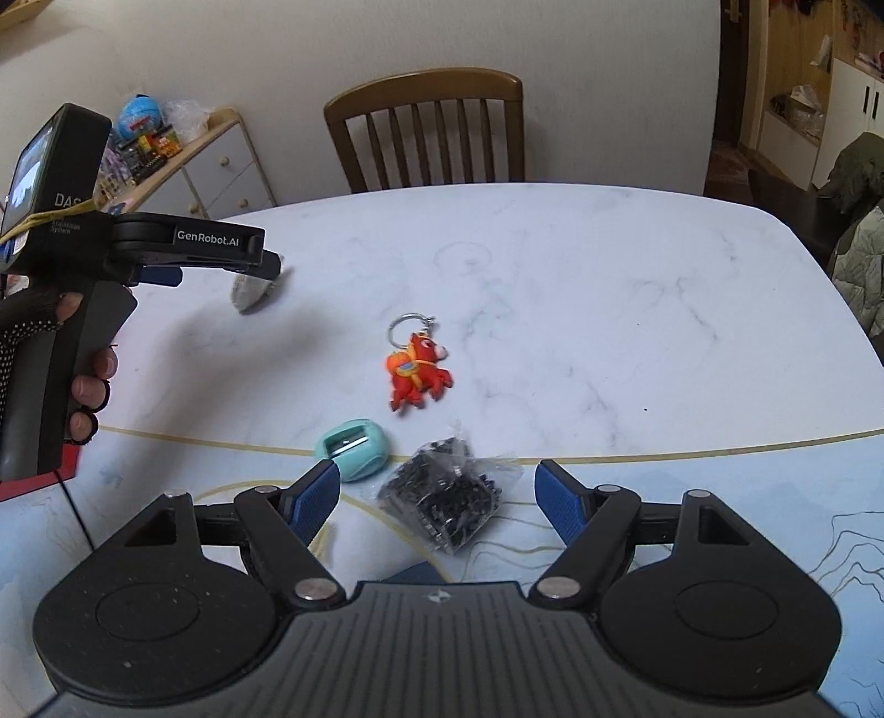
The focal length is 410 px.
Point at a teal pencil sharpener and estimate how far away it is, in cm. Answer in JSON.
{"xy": [351, 450], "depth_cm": 20.7}
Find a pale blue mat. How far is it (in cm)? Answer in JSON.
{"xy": [769, 502], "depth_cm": 16.1}
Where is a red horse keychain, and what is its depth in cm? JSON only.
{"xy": [417, 373], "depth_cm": 23.9}
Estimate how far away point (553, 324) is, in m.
0.264
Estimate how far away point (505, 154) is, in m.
0.893
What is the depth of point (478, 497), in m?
0.178
